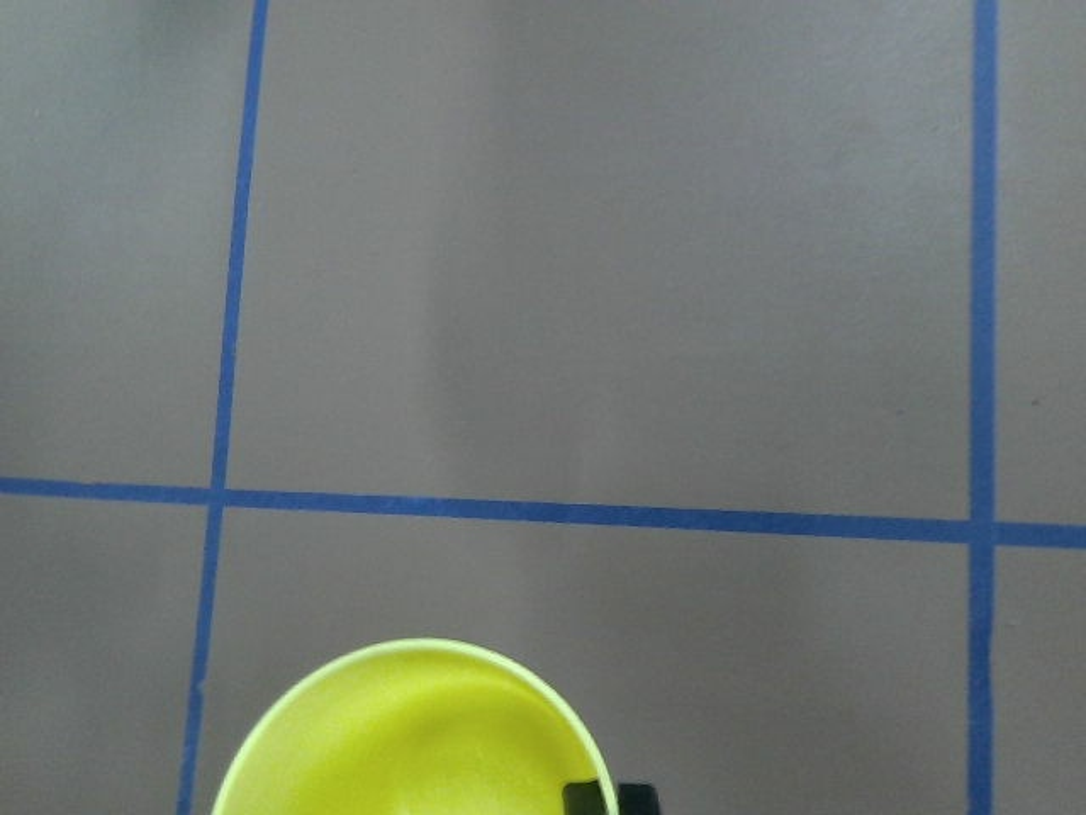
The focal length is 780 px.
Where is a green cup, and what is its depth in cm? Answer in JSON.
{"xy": [404, 725], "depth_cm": 19.9}
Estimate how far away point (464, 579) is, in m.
0.405
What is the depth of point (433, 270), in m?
0.431
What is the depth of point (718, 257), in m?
0.389
